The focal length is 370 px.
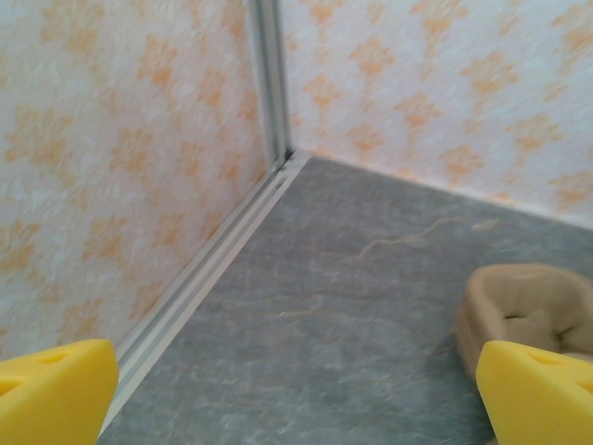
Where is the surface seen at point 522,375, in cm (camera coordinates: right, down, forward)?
(4.9, 3.3, 7.7)

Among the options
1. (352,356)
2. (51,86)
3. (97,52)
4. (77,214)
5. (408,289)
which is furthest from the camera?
(408,289)

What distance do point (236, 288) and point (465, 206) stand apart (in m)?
0.331

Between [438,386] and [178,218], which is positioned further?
[178,218]

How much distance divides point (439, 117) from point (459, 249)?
179 millimetres

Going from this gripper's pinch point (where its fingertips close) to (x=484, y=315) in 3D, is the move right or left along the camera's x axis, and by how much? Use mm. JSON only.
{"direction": "right", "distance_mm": 152}

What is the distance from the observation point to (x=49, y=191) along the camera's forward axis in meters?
0.314

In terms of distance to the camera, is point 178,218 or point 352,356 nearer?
point 352,356

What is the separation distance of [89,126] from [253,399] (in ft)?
0.979

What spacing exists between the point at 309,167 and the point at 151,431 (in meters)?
0.410

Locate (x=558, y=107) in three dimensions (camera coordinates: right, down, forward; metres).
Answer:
(0.305, -0.133, 0.413)

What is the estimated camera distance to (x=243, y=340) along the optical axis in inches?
15.50

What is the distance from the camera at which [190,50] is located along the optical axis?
16.09 inches

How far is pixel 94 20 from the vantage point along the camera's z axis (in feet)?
0.996

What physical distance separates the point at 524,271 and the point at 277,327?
248 mm

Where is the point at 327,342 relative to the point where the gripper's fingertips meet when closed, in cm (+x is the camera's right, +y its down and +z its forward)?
(3.6, 9.1, 29.2)

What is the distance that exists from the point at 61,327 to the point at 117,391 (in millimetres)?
87

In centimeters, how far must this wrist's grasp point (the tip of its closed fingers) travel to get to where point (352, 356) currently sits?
30.4

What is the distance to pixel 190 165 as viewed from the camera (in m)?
0.470

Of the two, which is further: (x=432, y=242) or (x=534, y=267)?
(x=432, y=242)

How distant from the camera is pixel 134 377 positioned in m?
0.376

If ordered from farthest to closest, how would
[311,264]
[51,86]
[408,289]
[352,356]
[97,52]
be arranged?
[311,264]
[408,289]
[352,356]
[97,52]
[51,86]

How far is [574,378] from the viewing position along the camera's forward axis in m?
0.070

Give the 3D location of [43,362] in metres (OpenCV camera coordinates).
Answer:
(-0.053, 0.030, 0.077)

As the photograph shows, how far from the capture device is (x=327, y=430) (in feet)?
1.080

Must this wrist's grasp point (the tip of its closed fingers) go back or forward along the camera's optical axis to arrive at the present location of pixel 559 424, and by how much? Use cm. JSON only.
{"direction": "back", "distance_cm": 2.6}

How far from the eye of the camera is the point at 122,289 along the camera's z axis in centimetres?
42.9
